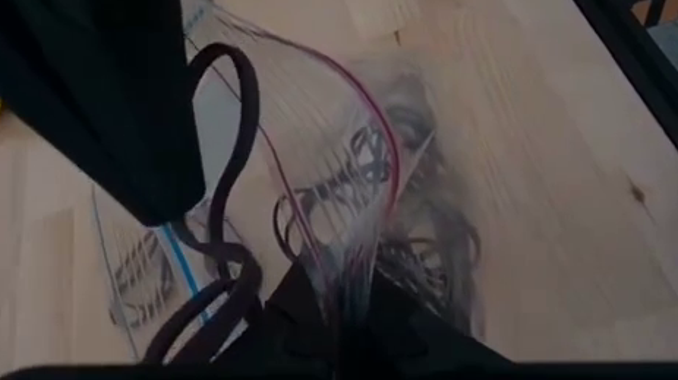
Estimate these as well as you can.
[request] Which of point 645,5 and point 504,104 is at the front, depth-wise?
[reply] Point 504,104
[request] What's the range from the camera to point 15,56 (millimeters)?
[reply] Roughly 72 mm
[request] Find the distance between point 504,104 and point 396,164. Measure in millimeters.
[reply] Roughly 65 mm
